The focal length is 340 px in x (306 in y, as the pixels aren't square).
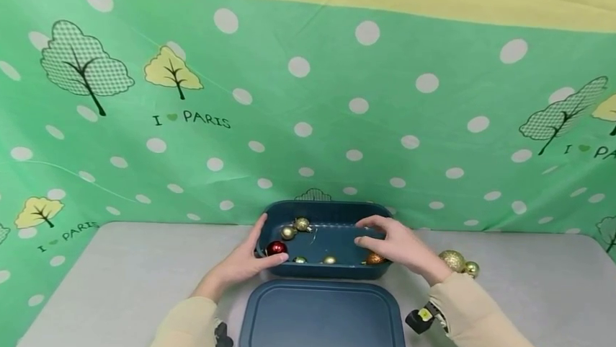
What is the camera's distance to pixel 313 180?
604 millimetres

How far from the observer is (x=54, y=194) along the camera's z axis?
2.017 ft

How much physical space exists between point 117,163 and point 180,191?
109 mm

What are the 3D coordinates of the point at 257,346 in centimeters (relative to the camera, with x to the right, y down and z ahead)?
(-7.4, 28.0, 46.8)

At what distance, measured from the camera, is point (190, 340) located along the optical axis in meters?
0.379

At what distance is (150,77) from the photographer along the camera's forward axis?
475 millimetres

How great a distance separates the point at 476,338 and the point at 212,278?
346mm

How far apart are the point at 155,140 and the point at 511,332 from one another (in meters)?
0.539

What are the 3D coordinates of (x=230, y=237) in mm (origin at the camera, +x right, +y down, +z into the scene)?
(-154, 140, 655)

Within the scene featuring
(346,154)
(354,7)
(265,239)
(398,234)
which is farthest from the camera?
(265,239)

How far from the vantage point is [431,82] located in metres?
0.412

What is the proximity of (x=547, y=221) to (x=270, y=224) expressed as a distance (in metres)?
0.532

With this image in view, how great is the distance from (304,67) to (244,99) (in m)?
0.096

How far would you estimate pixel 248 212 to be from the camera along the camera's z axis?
2.164ft

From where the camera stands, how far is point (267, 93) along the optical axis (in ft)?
1.520

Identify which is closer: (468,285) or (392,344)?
(468,285)

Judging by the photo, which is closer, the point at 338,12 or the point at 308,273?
the point at 338,12

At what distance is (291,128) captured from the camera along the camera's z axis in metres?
0.506

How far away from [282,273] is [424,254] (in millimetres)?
251

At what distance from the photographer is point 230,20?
15.45 inches

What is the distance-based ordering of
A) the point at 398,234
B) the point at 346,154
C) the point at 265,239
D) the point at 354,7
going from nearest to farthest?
the point at 354,7 < the point at 398,234 < the point at 346,154 < the point at 265,239

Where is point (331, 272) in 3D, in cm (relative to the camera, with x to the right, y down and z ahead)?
(4.0, 18.8, 56.2)

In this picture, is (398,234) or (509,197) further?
(509,197)
